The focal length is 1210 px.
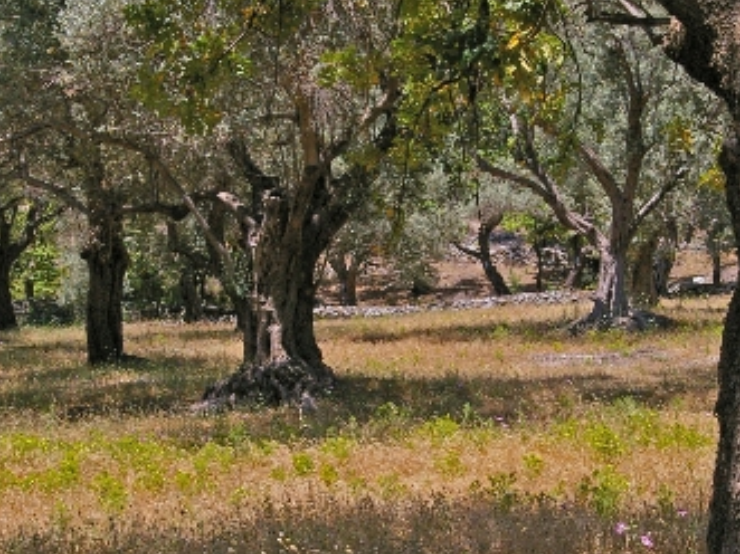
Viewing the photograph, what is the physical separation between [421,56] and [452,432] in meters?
6.67

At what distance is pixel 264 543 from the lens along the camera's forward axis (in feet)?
22.6

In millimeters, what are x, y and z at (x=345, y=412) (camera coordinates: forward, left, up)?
(16336, 326, -1817)

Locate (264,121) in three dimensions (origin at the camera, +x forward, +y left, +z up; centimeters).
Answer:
(1773, 151, 224)

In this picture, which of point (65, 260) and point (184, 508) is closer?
point (184, 508)

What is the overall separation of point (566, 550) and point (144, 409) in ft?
38.7

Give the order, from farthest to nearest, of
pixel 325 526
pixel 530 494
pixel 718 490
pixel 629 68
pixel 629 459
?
pixel 629 68, pixel 629 459, pixel 530 494, pixel 325 526, pixel 718 490

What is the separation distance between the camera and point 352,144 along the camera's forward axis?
1839 cm

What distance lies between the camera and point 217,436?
13.9m

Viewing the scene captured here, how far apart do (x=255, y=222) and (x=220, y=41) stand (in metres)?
12.1

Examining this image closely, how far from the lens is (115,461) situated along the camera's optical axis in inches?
465

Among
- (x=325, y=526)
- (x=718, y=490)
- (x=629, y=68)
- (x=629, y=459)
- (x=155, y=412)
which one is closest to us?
(x=718, y=490)

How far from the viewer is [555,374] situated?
20.7m

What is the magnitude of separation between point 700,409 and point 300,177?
7171mm

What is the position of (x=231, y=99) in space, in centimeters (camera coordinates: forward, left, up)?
(1648, 184, 238)

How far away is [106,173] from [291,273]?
12.3ft

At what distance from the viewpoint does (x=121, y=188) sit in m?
21.6

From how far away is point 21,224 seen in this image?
45.8 meters

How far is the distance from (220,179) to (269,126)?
1459 mm

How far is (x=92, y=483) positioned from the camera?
1010 centimetres

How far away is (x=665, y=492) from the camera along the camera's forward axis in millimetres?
8207

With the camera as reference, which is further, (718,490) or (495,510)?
(495,510)

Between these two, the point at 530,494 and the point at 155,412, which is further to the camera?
the point at 155,412
